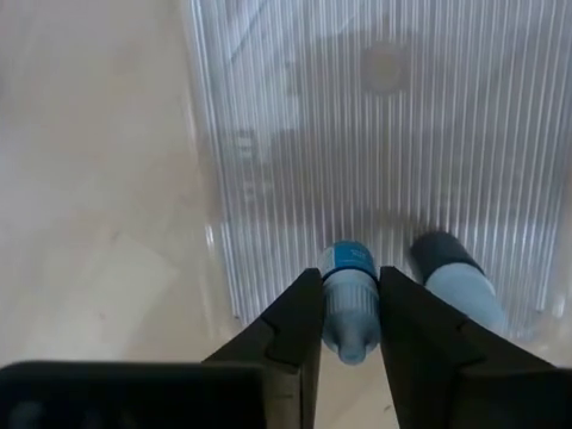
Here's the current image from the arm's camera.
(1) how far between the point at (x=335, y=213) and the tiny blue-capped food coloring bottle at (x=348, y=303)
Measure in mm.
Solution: Close to 54mm.
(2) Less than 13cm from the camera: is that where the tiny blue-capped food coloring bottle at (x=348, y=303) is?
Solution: yes
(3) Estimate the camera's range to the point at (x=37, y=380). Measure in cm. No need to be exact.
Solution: Close to 4cm.
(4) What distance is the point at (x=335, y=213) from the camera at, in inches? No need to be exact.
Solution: It's 5in away.
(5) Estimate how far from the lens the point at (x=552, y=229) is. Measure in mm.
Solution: I'd estimate 133mm.
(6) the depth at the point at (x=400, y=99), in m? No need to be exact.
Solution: About 0.12m.
